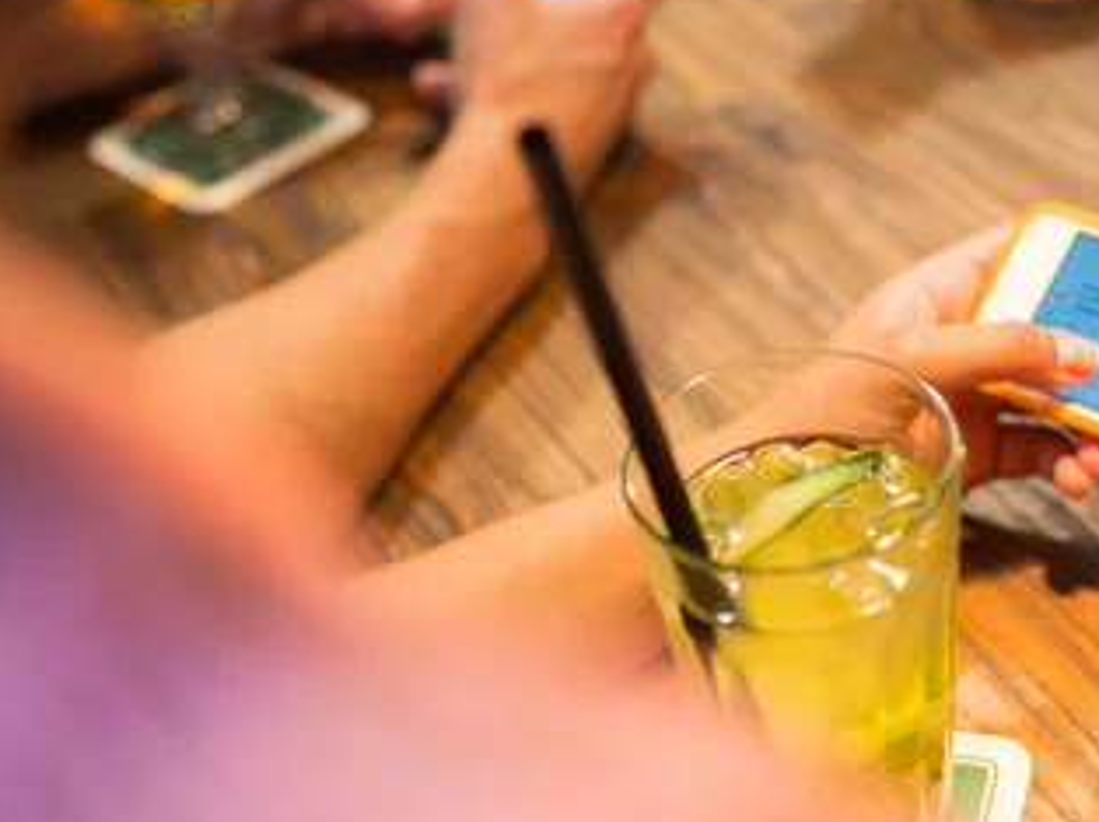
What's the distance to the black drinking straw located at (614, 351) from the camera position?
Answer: 54.5 centimetres.
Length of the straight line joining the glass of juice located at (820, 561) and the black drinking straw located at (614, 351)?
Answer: 8.1 centimetres.
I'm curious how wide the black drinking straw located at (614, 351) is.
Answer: 0.7 centimetres.
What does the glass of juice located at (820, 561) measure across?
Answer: 7.7 centimetres.
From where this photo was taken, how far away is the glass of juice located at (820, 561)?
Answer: 58.9 centimetres.
